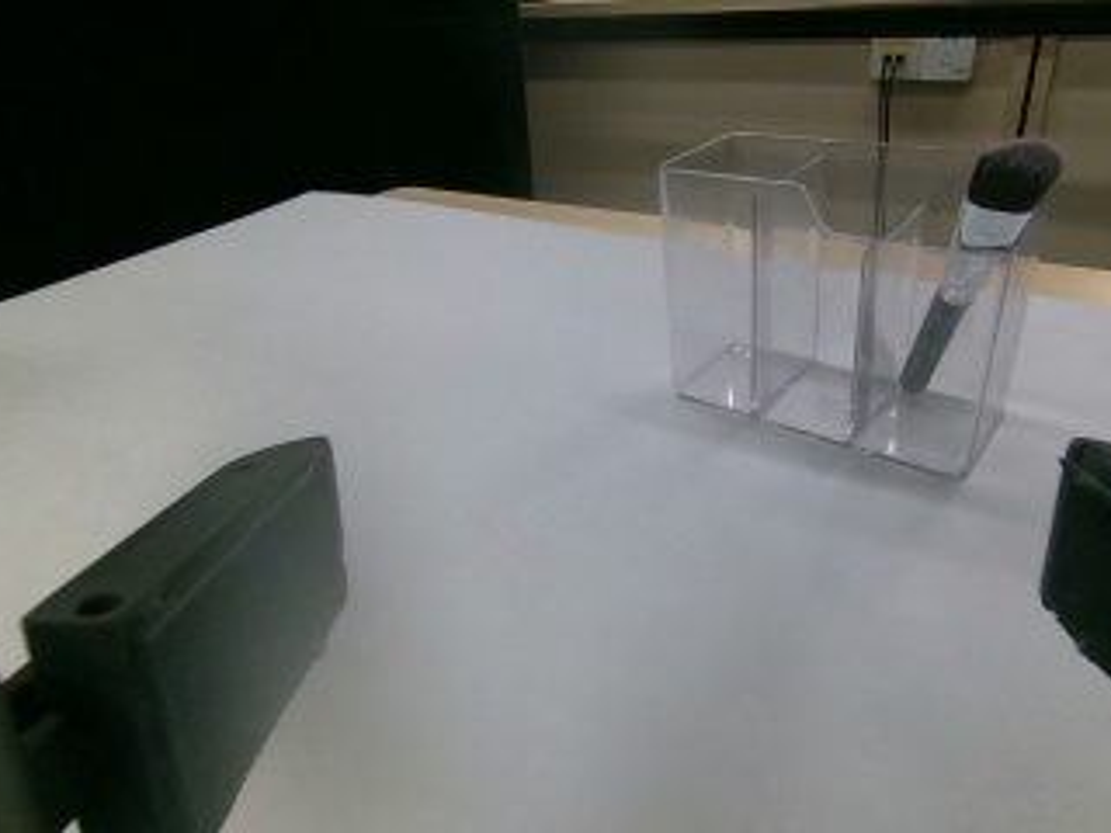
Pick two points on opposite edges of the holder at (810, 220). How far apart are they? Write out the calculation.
True size ≈ 13.0 cm
Edge pixels: (664, 248), (1020, 329)
Apparent size = √((1020 − 664)² + (329 − 248)²) = 365 px
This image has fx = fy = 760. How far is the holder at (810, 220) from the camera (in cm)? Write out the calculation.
Depth = focal length × true size ÷ apparent size = 760 × 13.0 ÷ 365 = 27.1 cm
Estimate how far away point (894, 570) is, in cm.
23.6
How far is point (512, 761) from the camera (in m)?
0.193
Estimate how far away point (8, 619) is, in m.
0.252
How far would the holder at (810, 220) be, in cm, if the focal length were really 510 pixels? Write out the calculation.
Depth = focal length × true size ÷ apparent size = 510 × 13.0 ÷ 365 = 18.2 cm
